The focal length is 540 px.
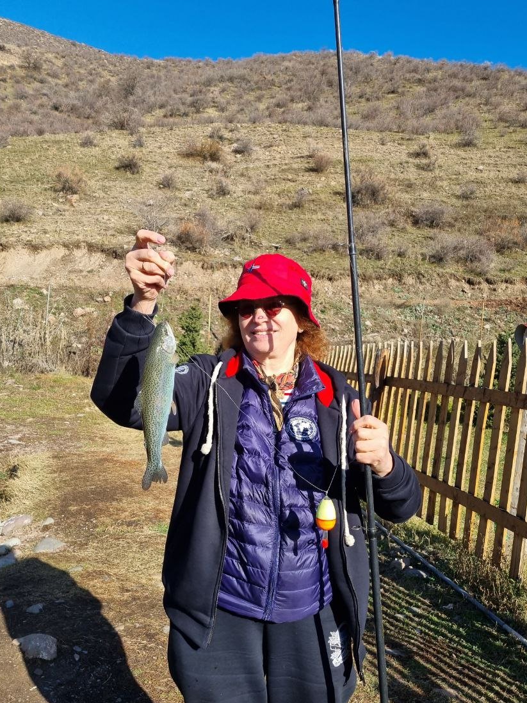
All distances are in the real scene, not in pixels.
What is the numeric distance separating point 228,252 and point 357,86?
28262mm

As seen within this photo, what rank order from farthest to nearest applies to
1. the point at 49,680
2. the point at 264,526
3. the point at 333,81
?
the point at 333,81 > the point at 49,680 > the point at 264,526

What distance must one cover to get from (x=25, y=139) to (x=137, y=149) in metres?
6.34

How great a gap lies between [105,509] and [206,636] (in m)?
4.56

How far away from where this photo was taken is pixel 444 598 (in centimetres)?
433

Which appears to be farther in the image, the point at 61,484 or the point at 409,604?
the point at 61,484

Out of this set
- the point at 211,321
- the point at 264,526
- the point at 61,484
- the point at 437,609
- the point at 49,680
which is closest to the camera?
the point at 264,526

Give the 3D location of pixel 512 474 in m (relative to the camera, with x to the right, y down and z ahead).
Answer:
(2.01, 0.99, 4.29)

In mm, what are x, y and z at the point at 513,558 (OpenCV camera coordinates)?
(1960, 1623, 4143)

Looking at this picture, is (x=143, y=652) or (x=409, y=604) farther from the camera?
(x=409, y=604)

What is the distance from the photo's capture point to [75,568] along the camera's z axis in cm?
460

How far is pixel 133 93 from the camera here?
4022 centimetres

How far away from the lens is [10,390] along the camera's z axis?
37.9 feet

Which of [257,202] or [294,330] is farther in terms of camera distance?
[257,202]

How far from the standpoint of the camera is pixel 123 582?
4431 millimetres

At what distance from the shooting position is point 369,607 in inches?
162

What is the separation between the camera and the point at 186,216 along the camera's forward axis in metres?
22.6

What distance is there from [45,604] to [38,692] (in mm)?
969

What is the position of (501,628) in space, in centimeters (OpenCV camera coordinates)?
(173, 201, 383)

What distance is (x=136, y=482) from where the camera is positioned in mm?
6962

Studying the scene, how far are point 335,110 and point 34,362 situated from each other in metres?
28.7

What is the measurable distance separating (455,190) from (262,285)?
26.0 metres

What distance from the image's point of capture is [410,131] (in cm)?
3230
